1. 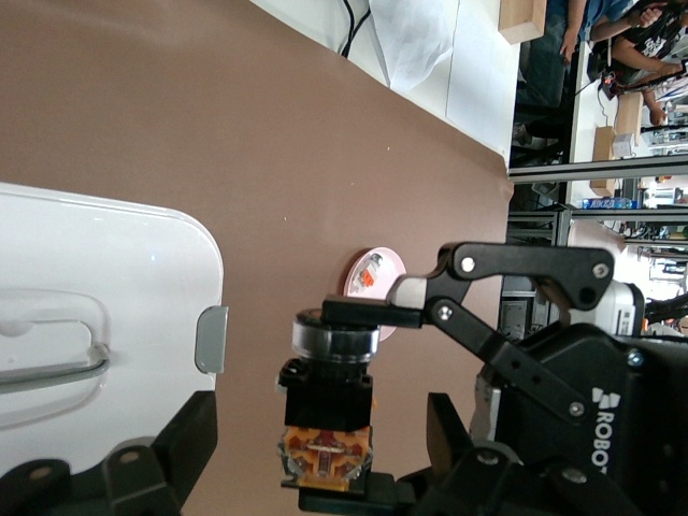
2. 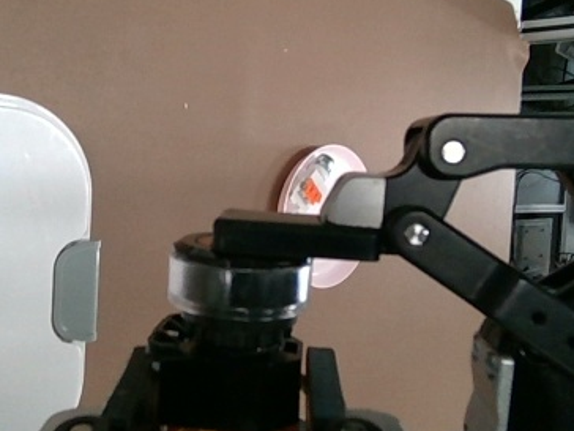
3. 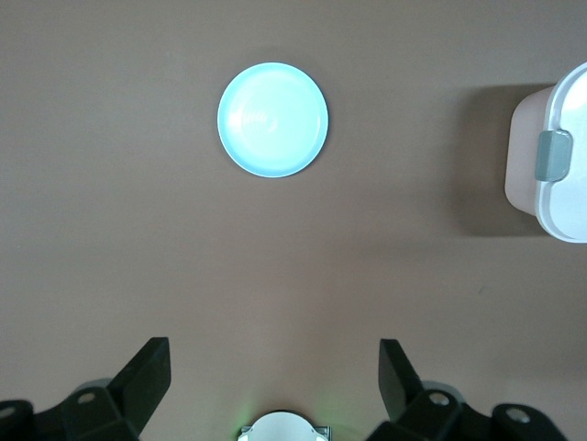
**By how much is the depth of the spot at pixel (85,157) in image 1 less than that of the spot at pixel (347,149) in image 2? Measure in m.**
0.353

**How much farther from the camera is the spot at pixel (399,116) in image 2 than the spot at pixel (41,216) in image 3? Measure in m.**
0.240

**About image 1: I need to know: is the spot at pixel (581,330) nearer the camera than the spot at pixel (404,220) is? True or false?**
True

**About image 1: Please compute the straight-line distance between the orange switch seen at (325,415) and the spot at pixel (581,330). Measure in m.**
0.109

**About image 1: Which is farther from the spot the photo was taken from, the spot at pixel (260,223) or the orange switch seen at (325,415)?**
spot at pixel (260,223)

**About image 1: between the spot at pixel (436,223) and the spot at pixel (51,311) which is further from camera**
spot at pixel (436,223)

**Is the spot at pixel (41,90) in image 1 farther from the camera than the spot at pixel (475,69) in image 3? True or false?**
False

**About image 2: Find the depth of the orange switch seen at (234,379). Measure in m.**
0.139

